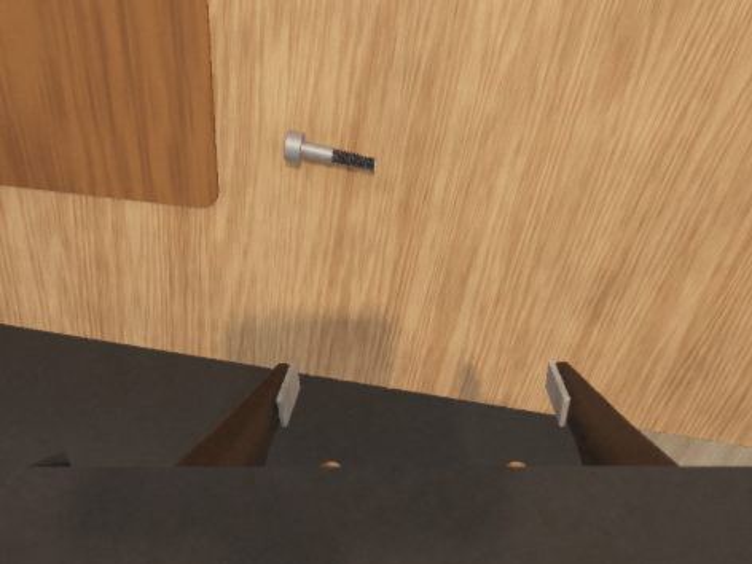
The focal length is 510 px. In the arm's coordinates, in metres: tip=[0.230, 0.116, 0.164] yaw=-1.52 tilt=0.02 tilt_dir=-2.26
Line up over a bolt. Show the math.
Bolt: at (322, 153)
Where the gripper would land: (416, 227)
Gap right in the picture: about -0.045 m
Gap up in the picture: about 0.042 m
Picture right, in the arm's axes = (cos(yaw), sin(yaw)) = (cos(-1.52), sin(-1.52)) = (0.051, -0.999)
Picture up, in the arm's axes = (-sin(yaw), cos(yaw)) = (0.999, 0.051)
Move = gap right * picture right + gap up * picture up = -0.045 * (0.051, -0.999) + 0.042 * (0.999, 0.051) = (0.040, 0.047) m
Target = tip + move = (0.230, 0.116) + (0.040, 0.047) = (0.270, 0.163) m
Length of the move = sqrt(0.040^2 + 0.047^2) = 0.062 m
Lined up before the move (within 0.02 m)? 0.062 >= 0.02, so no
